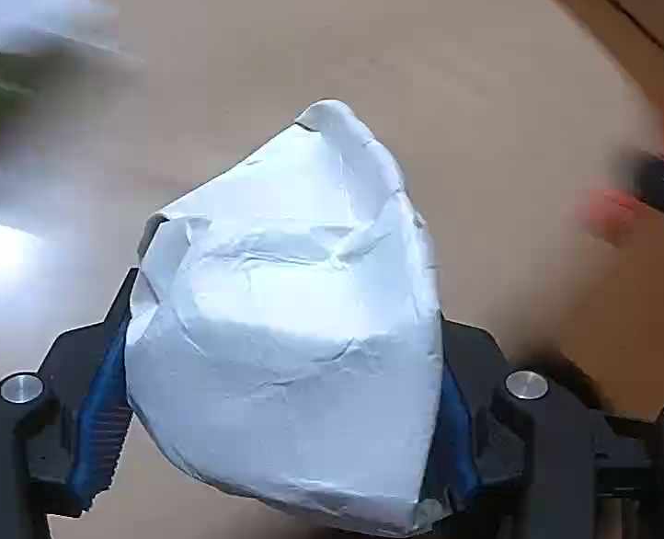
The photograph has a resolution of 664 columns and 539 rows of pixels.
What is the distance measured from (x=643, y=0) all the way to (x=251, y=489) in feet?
6.544

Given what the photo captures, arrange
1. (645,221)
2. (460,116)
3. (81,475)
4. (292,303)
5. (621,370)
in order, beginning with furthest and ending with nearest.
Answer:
1. (645,221)
2. (621,370)
3. (460,116)
4. (292,303)
5. (81,475)

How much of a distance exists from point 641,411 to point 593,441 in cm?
98.6

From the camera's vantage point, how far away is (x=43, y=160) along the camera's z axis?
249 millimetres

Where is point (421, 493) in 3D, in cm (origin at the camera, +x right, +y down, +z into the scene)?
(1.5, 3.7, 8.7)

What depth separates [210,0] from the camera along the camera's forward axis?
337mm

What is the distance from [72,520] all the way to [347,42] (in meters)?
0.320

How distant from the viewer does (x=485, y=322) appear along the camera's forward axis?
28.7 cm

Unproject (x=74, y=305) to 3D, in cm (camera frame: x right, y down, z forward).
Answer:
(-10.8, 1.9, 22.6)

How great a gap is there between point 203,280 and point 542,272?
261 mm

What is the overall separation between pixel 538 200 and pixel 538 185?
0.50 inches

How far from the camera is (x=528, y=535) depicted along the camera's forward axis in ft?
0.199

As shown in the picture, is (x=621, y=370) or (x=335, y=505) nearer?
(x=335, y=505)

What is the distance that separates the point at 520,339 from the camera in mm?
289

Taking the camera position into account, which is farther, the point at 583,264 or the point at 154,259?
the point at 583,264

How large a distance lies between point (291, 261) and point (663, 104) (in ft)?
5.358

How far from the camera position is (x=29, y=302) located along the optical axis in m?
0.219

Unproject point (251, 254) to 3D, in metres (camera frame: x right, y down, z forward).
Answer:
(-0.014, -0.003, 0.098)

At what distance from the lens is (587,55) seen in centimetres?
44.9

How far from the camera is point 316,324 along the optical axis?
0.091 metres

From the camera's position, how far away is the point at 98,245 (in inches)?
9.51

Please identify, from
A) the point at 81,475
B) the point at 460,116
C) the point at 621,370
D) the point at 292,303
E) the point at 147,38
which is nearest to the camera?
the point at 81,475

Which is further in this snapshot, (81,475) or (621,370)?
(621,370)
